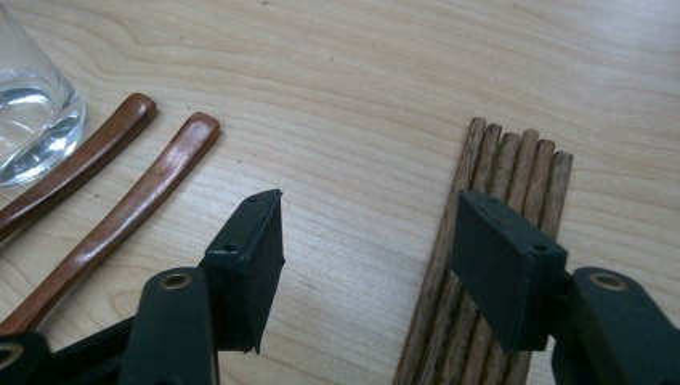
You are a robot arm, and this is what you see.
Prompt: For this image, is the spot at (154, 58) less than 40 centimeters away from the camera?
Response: Yes

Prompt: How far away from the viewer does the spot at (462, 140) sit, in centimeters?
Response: Around 15.9 centimeters.

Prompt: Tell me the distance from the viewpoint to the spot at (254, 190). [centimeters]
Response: Depth: 15.1 centimeters.

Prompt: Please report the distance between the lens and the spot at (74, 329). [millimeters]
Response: It's about 126 millimeters away.

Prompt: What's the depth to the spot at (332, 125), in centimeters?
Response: Estimated at 16.5 centimeters.

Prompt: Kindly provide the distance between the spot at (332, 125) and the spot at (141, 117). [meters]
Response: Just about 0.091 meters.

